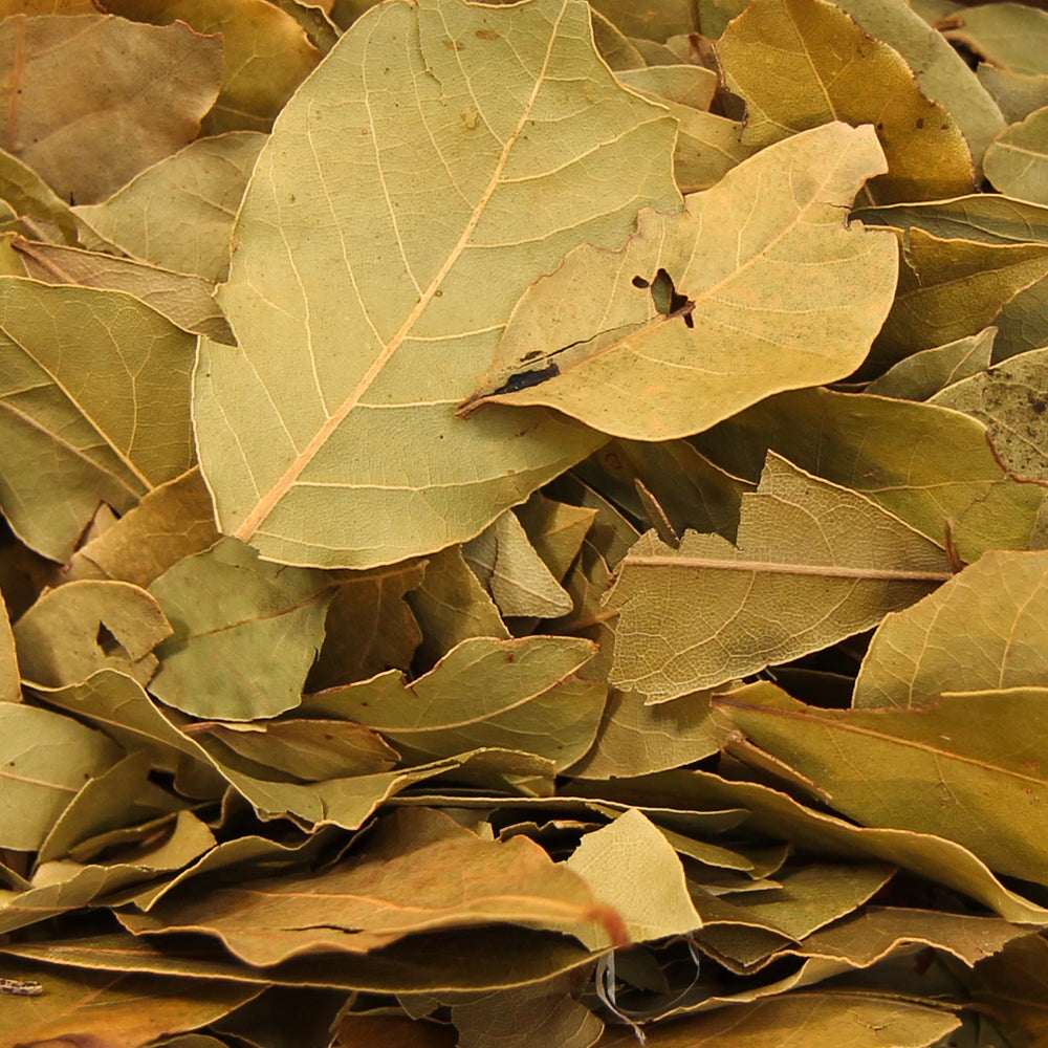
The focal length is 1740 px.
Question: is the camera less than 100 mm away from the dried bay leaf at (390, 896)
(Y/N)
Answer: N

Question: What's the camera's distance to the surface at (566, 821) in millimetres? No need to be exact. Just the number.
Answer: 185

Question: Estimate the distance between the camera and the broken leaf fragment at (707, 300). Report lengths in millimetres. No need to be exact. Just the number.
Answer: 190

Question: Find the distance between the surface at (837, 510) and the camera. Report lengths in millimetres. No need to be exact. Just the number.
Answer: 187

